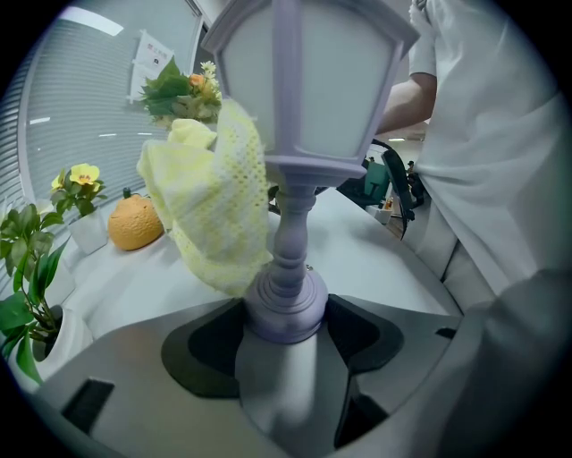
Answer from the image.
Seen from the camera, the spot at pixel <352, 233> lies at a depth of 0.228 metres.
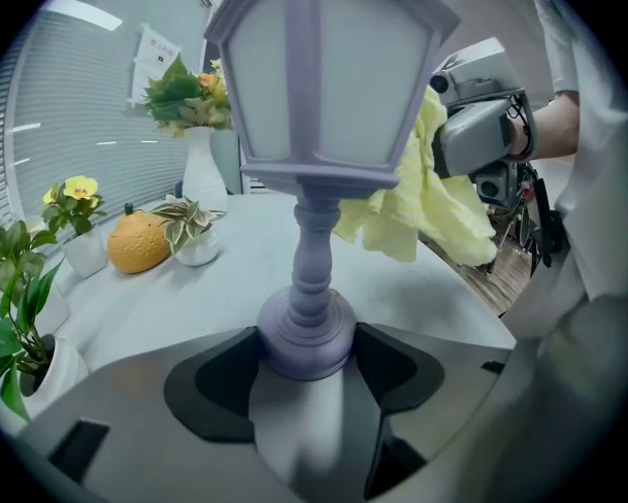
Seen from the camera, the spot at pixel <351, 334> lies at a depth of 0.103 metres.
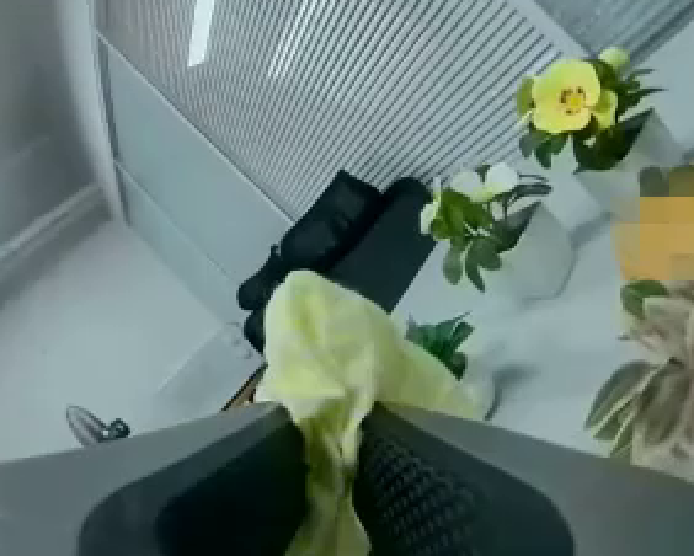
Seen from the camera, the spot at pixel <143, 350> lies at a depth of 2.988 metres.
